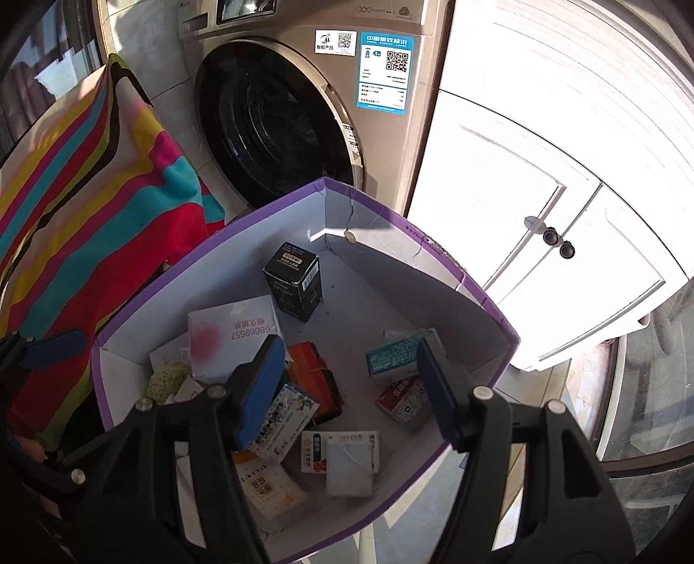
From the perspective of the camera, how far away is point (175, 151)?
21.9cm

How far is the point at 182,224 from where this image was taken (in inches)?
8.02

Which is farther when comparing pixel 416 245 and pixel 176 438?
pixel 416 245

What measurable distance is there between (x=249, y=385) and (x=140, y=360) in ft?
0.738

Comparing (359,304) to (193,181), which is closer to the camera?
(193,181)

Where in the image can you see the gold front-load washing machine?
(303, 108)

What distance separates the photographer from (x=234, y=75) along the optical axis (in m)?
0.388

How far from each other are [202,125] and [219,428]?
0.706 metres

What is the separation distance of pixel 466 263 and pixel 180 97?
795 millimetres

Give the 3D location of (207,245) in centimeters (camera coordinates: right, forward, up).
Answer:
(-12.3, 20.5, 2.4)

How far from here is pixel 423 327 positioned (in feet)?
0.889

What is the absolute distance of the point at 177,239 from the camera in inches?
7.90

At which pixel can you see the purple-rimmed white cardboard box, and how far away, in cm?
(438, 260), 21.9 cm

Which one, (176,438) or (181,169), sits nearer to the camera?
(176,438)

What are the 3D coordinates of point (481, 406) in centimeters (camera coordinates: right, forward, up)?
(3.8, 6.5, -3.9)

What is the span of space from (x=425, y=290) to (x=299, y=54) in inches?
15.14

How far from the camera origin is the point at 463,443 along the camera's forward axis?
0.061m

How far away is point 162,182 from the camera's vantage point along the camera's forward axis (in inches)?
8.31

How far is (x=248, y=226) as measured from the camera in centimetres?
22.2

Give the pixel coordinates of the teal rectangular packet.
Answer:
(392,357)
